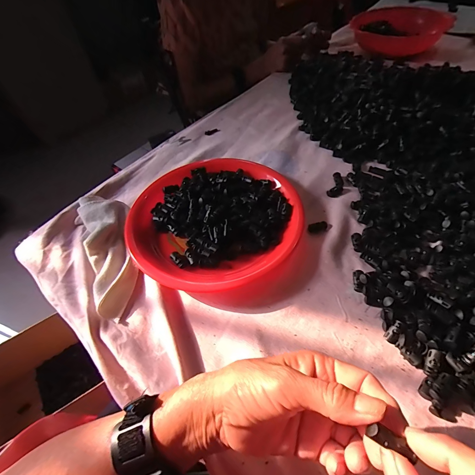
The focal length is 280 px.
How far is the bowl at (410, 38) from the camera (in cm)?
75.5
